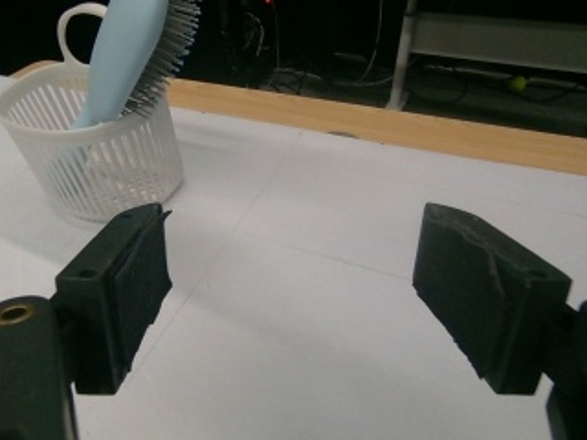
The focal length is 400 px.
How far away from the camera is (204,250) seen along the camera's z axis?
29.7 cm

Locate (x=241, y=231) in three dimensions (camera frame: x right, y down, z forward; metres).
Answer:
(-0.041, 0.009, 0.309)

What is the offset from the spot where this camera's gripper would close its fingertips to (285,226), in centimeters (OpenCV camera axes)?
(-0.6, -0.1, 19.9)

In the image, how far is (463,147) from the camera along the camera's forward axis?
41.1cm

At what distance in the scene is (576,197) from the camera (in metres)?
0.32

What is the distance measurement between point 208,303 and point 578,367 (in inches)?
8.85

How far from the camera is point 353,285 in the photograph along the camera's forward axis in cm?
27.2

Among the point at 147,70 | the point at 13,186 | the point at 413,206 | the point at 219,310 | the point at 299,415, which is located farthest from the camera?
the point at 13,186

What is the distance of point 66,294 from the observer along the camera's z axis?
0.212ft

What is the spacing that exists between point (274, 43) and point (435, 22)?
737mm

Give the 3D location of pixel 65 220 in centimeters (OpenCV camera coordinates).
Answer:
(-19.5, 0.1, 32.4)

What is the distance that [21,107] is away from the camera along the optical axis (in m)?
0.31

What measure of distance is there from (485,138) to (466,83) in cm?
164.9

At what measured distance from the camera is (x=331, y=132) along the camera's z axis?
17.35 inches

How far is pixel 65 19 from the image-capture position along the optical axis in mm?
301

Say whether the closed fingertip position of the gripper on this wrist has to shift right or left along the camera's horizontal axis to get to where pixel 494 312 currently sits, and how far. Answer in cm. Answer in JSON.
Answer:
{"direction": "right", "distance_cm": 3.8}

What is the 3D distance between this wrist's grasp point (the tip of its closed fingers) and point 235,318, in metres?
0.16

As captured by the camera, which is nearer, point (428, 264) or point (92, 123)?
point (428, 264)

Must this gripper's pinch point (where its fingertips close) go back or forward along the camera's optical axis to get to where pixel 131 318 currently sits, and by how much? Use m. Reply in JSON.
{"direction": "back", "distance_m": 0.038}

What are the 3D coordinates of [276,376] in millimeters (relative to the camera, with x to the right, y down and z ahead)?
(-10, 90, 228)

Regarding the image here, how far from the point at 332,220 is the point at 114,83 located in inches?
7.14

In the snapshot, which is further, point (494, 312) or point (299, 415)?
point (299, 415)

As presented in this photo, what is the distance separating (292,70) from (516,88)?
0.98 m

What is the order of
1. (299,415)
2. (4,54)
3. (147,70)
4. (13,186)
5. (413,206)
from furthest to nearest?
(4,54) > (13,186) > (413,206) > (147,70) > (299,415)

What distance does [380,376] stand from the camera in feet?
0.74

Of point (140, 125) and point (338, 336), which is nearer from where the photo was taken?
point (338, 336)
